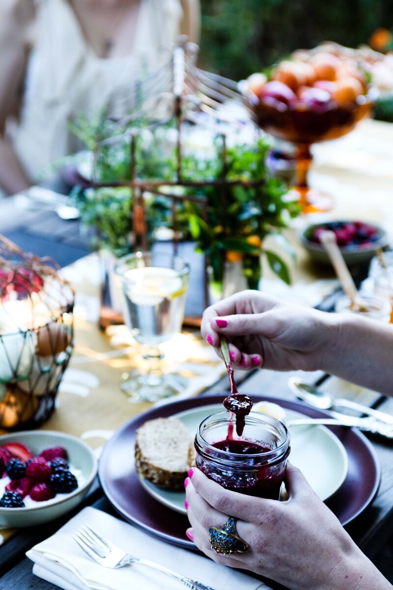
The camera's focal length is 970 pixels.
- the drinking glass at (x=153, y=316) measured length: 172 millimetres
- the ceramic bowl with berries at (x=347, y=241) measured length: 135 millimetres
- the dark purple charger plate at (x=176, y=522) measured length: 269 millimetres
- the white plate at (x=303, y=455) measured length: 209 millimetres
